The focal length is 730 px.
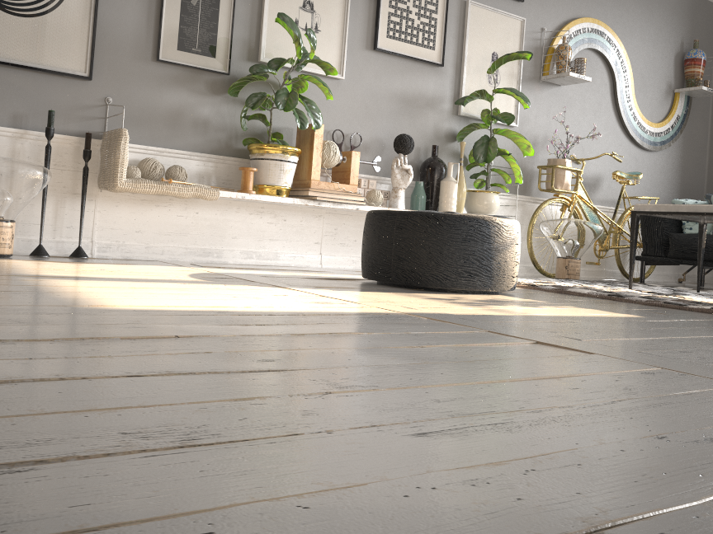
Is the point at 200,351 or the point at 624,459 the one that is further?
the point at 200,351

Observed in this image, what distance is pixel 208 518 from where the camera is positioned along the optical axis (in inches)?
21.9

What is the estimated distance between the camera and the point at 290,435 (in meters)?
0.80

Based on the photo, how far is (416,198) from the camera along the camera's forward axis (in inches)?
182

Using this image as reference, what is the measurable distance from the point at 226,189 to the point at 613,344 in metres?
2.56

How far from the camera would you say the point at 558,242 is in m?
5.08

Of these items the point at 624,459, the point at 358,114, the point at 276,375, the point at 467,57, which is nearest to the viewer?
the point at 624,459

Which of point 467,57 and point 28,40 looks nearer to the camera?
point 28,40

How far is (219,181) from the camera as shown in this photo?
13.2 feet

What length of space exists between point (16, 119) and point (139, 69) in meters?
0.67

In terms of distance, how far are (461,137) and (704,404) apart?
3.97 metres

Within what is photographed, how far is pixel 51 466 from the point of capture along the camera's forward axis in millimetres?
645

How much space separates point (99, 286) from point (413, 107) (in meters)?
3.01

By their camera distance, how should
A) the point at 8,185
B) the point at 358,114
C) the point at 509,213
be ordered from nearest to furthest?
1. the point at 8,185
2. the point at 358,114
3. the point at 509,213

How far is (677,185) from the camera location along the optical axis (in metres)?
6.61

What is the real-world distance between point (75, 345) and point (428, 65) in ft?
13.2

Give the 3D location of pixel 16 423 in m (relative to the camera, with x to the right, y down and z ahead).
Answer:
(-0.35, 0.16, 0.76)

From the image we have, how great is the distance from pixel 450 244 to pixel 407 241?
0.60 ft

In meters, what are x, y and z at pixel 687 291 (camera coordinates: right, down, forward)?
(2.05, 0.15, 4.60)

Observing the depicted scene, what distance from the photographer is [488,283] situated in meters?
3.14

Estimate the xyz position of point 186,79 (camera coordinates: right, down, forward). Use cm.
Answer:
(-92, -101, 387)

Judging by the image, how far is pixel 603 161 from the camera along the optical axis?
5.98 m

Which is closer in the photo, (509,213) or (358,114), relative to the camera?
(358,114)
